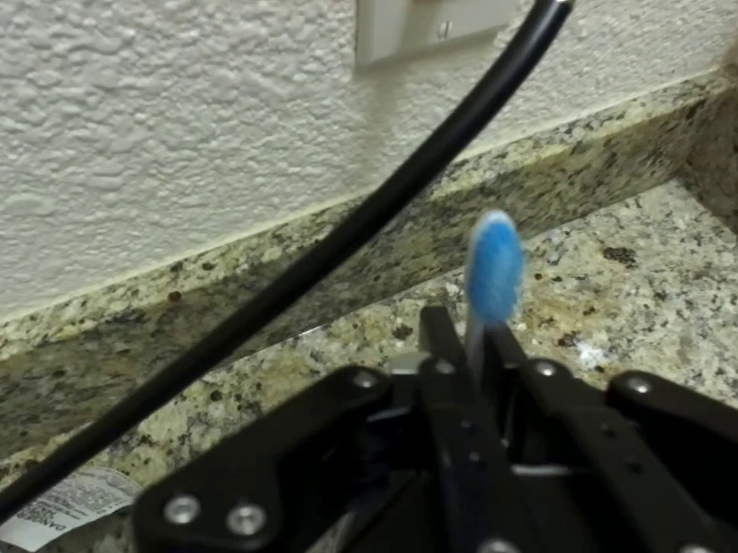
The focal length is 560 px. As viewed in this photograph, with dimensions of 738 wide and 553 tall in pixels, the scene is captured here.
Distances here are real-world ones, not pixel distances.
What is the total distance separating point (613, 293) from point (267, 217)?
211mm

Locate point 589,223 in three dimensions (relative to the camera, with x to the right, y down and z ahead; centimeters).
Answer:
(14.3, -3.5, 36.8)

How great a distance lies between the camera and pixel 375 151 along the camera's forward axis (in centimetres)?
25.5

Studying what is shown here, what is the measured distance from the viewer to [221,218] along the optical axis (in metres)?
0.242

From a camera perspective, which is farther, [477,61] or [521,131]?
[521,131]

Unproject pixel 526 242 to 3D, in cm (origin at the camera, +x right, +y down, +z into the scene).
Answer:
(10.0, -2.2, 35.7)

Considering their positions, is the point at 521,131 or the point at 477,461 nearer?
the point at 477,461

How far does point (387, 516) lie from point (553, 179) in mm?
267

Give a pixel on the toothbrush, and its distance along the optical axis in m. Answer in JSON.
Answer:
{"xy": [495, 265], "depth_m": 0.145}

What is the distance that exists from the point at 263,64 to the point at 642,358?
0.820 feet

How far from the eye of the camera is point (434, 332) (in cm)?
15.1

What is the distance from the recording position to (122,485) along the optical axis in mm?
251

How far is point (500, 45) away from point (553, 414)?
187 mm

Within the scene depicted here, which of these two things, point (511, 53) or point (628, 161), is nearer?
point (511, 53)

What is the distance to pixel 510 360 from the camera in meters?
0.136

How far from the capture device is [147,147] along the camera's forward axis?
198 millimetres

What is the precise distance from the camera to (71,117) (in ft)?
0.580

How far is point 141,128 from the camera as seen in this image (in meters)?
0.191
